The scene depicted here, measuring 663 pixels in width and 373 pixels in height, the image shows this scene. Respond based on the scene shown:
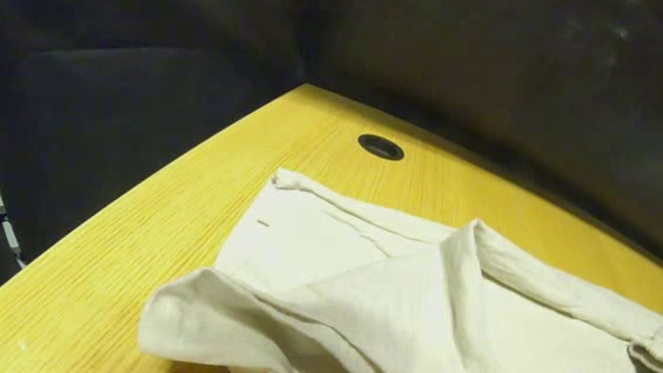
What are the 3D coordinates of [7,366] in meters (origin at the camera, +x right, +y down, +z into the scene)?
(-0.144, 0.088, 0.102)

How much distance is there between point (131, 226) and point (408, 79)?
0.363 m

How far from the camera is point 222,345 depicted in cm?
13.7

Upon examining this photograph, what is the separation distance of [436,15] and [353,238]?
0.961 ft

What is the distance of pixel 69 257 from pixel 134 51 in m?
0.335

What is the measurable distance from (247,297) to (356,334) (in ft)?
0.205

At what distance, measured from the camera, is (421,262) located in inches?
9.28

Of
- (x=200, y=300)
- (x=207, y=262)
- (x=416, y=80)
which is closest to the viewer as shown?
(x=200, y=300)

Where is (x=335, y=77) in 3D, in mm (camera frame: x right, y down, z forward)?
(8, -164, 476)

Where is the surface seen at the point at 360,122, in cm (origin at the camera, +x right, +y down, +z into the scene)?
(3.7, -9.1, 46.9)

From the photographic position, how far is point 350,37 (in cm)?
42.0

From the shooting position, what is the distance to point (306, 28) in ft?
1.407

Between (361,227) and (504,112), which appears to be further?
(504,112)

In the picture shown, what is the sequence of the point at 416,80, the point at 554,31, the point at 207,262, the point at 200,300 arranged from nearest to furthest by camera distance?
the point at 200,300
the point at 207,262
the point at 554,31
the point at 416,80

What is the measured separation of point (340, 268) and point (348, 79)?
325 millimetres

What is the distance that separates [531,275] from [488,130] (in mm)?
254

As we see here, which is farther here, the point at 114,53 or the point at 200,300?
the point at 114,53

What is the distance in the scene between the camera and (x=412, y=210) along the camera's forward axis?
1.084ft

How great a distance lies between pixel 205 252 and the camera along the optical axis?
8.35 inches

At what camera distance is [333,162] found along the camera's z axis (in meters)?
0.360

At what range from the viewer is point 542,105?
391mm

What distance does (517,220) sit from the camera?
38.3cm

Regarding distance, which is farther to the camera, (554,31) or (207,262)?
(554,31)
